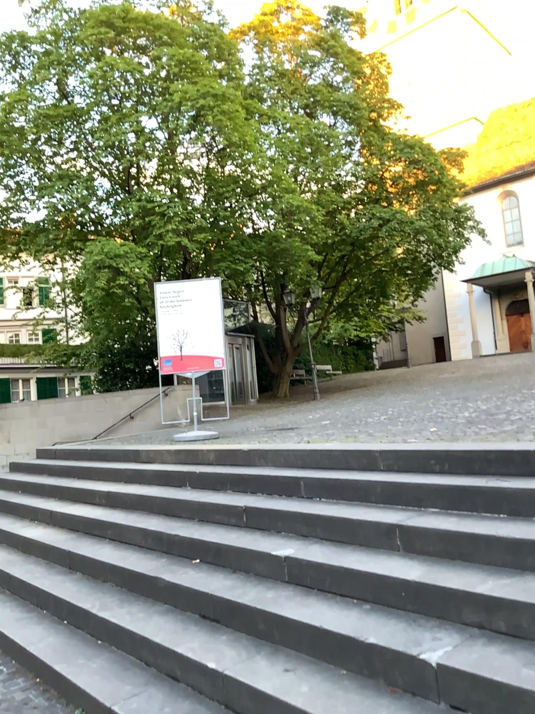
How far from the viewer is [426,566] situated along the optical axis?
271cm

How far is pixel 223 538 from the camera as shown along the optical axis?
12.3 feet

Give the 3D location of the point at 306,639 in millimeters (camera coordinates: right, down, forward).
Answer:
(179, 1285, 2627)

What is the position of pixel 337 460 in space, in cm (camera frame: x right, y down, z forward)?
(49, 77, 412)

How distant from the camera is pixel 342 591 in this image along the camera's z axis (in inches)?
113

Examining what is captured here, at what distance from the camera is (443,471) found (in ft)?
11.3

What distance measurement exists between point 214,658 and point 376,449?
1708mm

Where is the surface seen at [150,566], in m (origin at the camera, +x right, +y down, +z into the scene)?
(-0.76, 1.43, 3.89)

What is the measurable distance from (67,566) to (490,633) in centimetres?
320

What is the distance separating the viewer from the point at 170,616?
330cm

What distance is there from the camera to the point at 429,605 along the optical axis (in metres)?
2.53

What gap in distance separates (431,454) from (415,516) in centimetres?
54

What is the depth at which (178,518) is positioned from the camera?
14.4 ft

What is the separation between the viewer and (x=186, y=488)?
482cm

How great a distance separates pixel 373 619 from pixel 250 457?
2.28m

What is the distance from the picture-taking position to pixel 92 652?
3.29 m
